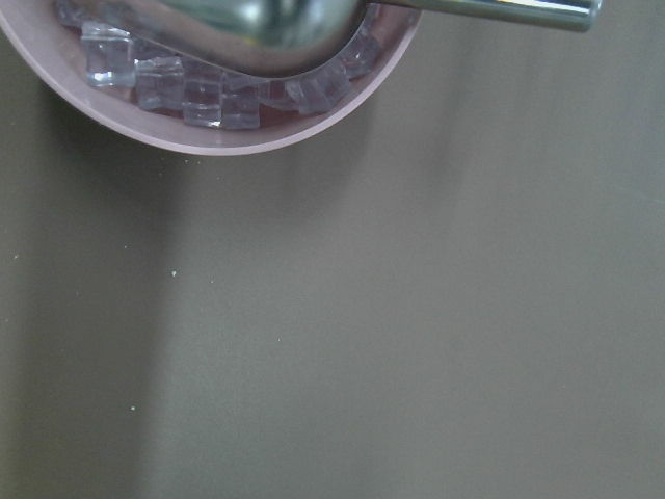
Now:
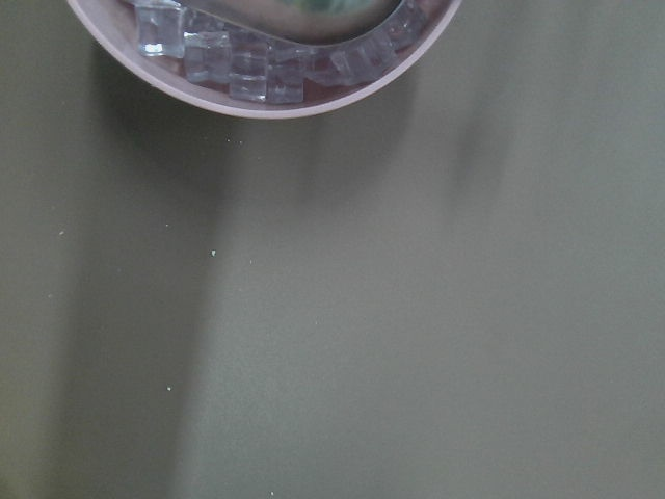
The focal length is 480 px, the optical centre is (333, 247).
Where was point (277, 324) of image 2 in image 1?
[240, 342]
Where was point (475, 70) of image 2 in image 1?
[432, 88]
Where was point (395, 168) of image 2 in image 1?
[354, 186]
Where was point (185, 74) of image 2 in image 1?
[137, 100]
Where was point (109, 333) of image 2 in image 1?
[69, 355]
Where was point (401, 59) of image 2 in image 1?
[357, 90]
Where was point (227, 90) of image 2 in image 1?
[181, 116]
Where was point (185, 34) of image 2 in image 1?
[136, 62]
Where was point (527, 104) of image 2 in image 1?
[483, 122]
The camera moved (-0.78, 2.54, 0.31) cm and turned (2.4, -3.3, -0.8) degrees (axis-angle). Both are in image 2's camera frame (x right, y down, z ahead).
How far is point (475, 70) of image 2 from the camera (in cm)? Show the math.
Match in image 1: (432, 88)
Lens distortion: small
Without the rotation = (432, 88) rotated by (-2.4, 3.3, 0.8) degrees = (462, 110)
Parallax in y = 110 − 70 = 40 px
Pixels from centre = 110 − 247 = -137 px
Depth = (focal length × move down − pixels from centre × move ahead) ÷ parallax = (480 × 2.54 − (-137) × 0.31) ÷ 40 = (1219.2 − (-42.47)) ÷ 40 = 1261.67 ÷ 40 = 31.5 cm
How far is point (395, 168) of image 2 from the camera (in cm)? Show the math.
Match in image 1: (354, 186)
Lens distortion: small
Without the rotation = (354, 186) rotated by (-2.4, 3.3, 0.8) degrees = (382, 207)
Parallax in y = 207 − 168 = 39 px
Pixels from centre = 207 − 247 = -40 px
Depth = (focal length × move down − pixels from centre × move ahead) ÷ parallax = (480 × 2.54 − (-40) × 0.31) ÷ 39 = (1219.2 − (-12.4)) ÷ 39 = 1231.6 ÷ 39 = 31.6 cm
